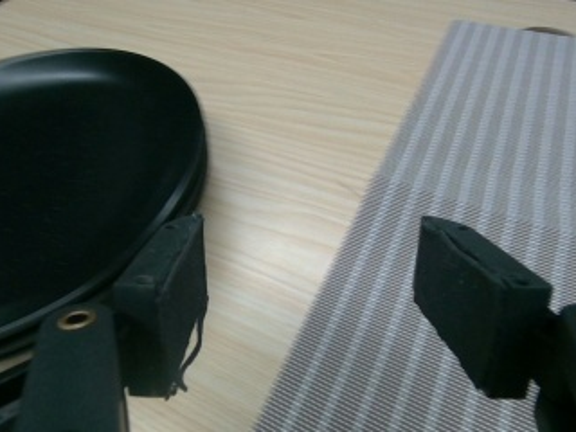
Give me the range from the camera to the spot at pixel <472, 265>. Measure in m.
Roughly 0.078 m from the viewpoint.
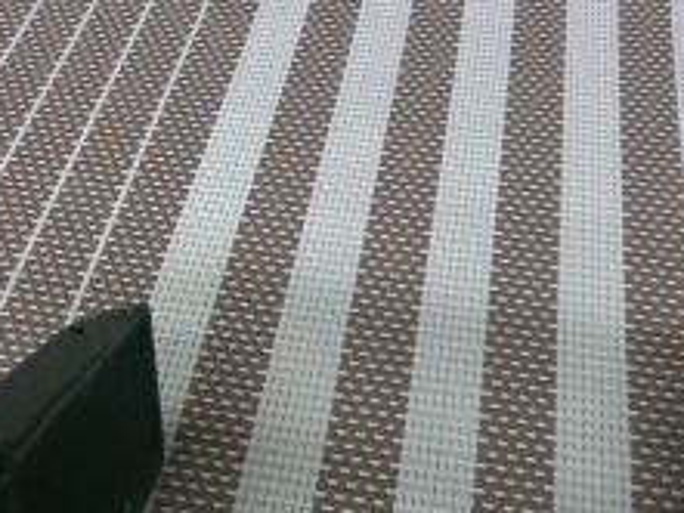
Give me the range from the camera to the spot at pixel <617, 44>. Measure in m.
Roughly 0.143 m from the viewpoint.
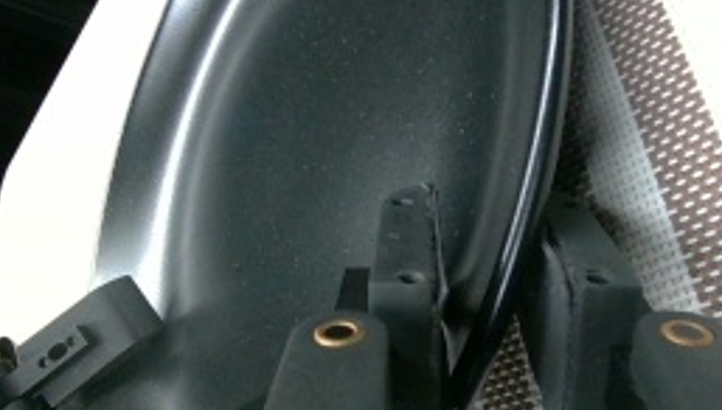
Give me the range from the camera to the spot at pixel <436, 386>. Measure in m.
Roughly 0.075 m from the viewpoint.
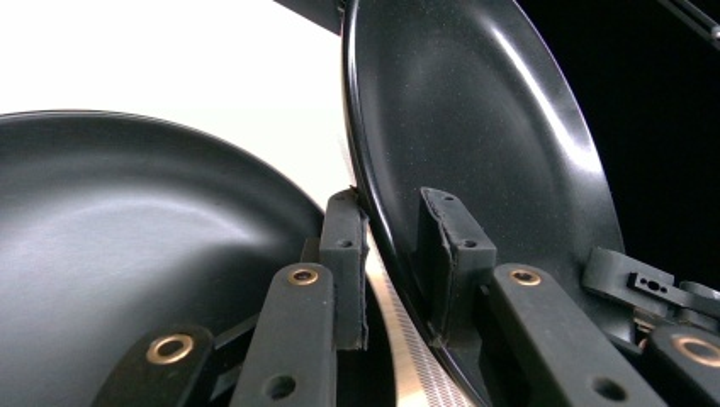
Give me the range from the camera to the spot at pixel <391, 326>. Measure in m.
Roughly 0.260 m from the viewpoint.
